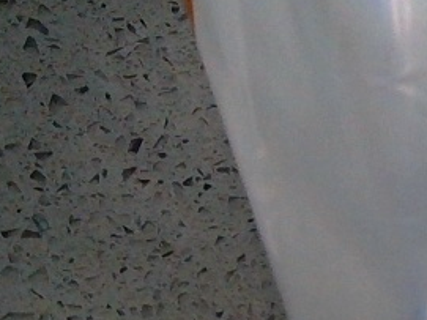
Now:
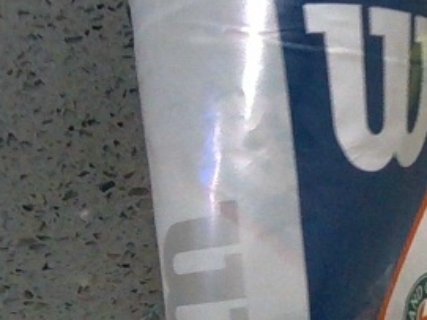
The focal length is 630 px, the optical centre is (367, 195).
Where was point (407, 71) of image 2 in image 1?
moved
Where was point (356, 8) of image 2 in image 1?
moved
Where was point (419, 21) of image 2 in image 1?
moved
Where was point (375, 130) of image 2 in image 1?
moved
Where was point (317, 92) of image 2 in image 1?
moved
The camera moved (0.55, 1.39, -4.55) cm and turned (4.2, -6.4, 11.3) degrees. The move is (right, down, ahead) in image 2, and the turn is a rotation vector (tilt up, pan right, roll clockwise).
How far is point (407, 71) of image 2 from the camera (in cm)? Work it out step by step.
Match in image 1: it moved, so can't triangulate
Depth ≈ 11.8 cm
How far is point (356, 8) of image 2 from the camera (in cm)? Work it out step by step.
Match in image 1: it moved, so can't triangulate
Depth ≈ 11.2 cm
